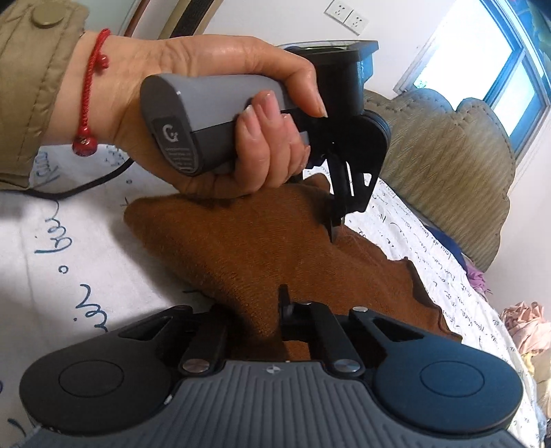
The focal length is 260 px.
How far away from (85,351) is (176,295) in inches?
2.97

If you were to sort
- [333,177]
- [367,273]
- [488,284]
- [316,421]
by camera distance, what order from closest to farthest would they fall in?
[316,421], [333,177], [367,273], [488,284]

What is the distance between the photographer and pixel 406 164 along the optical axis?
106.7 centimetres

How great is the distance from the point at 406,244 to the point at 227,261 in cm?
39.3

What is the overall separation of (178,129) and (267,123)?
38mm

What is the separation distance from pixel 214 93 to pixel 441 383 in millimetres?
112

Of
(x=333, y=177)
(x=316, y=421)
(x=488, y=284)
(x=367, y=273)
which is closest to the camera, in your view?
(x=316, y=421)

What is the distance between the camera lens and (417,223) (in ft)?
1.901

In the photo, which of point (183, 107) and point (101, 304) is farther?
point (101, 304)

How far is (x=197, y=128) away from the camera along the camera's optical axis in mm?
79

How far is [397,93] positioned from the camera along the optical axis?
3.014ft

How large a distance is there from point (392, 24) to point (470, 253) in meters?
1.600

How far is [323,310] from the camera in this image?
0.301ft

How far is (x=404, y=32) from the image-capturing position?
0.743 meters

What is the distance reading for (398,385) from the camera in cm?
4.6

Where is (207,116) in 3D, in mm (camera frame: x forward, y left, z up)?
(81, 22, 40)

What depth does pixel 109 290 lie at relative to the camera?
0.347 ft

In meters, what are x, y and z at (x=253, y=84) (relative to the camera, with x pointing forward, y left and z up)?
(0.099, 0.008, 0.063)

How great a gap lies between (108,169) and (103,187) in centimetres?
2.3

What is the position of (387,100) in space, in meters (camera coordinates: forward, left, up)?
(0.905, -0.488, 0.548)

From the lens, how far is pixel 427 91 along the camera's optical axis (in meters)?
0.853

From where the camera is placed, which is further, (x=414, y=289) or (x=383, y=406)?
(x=414, y=289)

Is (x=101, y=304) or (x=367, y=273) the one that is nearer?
(x=101, y=304)
